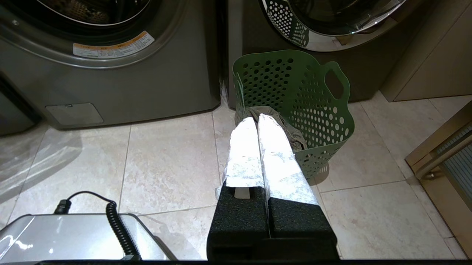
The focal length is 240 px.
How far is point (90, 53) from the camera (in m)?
0.74
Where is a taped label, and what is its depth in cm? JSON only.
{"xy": [122, 50], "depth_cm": 75.2}
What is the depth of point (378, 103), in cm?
113.0
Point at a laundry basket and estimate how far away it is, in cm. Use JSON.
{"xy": [279, 76], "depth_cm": 87.2}
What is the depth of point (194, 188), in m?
0.84
